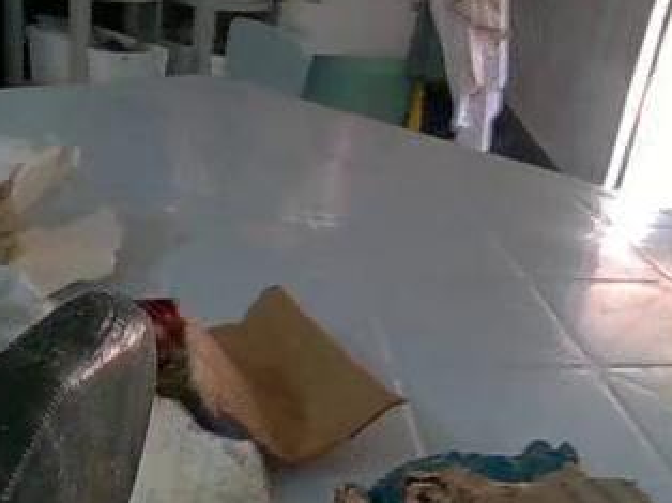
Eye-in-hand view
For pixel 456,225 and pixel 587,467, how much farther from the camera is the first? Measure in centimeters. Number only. 27.8
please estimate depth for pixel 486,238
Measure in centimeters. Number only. 60.4
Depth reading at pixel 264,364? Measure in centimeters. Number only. 35.1
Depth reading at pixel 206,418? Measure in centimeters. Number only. 29.3
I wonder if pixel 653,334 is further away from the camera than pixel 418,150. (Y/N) N
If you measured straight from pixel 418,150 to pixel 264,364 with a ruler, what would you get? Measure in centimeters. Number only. 51.4
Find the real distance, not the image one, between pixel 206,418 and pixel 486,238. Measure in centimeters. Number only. 35.1
